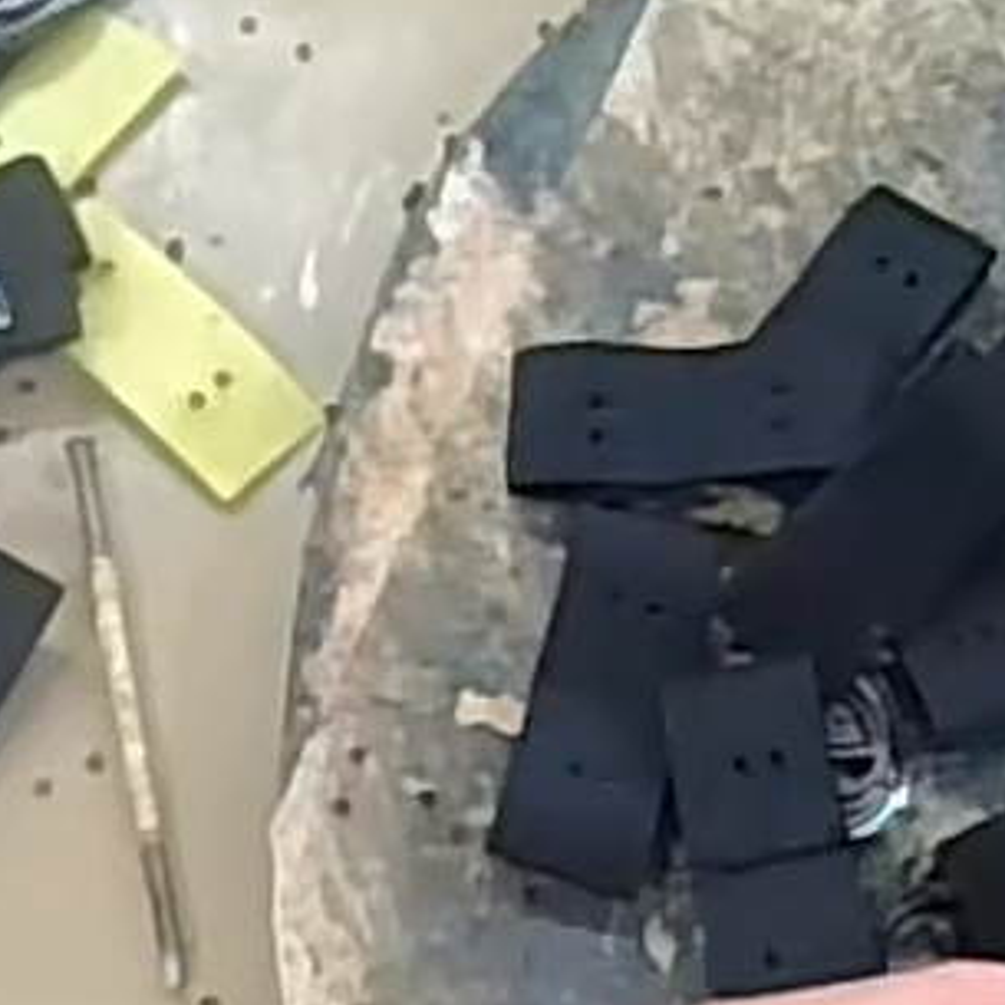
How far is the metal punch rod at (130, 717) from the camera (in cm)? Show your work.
Edge pixels: (78, 436), (178, 996)
Real span ≈ 9.5 cm
Span in the image = √((178 − 78)² + (996 − 436)²) = 569 px
Focal length ≈ 2300 px
Depth = focal length × real span / span in the image = 2300 × 9.5 / 569 = 38.4 cm
